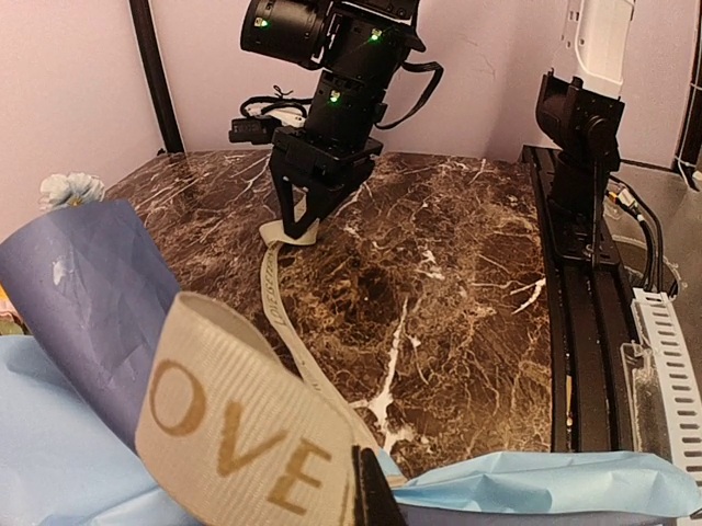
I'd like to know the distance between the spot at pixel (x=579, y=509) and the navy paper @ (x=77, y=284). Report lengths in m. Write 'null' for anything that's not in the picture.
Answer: 0.184 meters or so.
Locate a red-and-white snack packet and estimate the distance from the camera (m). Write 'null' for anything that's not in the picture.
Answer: null
